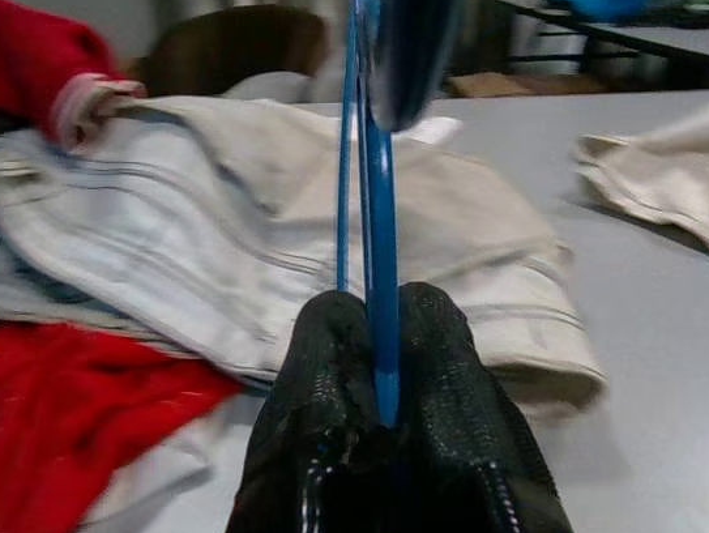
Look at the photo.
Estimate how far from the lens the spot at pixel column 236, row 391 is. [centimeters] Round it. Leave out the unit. 21
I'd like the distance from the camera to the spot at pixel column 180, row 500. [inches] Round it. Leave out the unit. 7
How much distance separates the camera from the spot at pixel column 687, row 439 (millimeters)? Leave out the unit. 211
